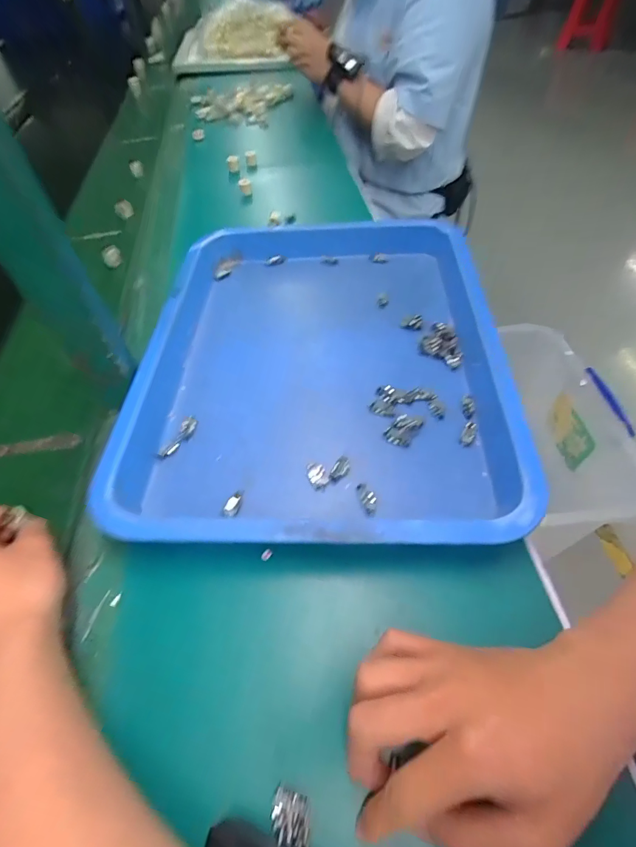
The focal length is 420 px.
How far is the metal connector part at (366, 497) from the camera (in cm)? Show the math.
Edge pixels: (359, 483), (373, 515)
True size ≈ 2.8 cm
Size in the image = √((373 − 359)² + (515 − 483)²) = 35 px
Depth = focal length × true size ÷ size in the image = 420 × 2.8 ÷ 35 = 33.6 cm
